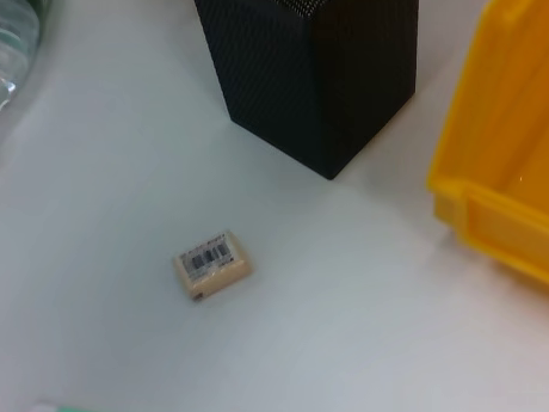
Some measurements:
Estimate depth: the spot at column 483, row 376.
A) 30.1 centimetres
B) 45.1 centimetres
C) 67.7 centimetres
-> A
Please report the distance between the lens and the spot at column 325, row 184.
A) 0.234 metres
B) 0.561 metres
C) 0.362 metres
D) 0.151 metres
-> C
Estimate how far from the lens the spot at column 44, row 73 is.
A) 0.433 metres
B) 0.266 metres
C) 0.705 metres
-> A
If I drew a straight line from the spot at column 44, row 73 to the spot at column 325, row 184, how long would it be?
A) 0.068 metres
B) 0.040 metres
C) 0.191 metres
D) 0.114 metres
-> C
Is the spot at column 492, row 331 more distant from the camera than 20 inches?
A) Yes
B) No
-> B
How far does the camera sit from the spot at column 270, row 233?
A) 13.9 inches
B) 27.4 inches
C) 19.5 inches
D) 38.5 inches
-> A
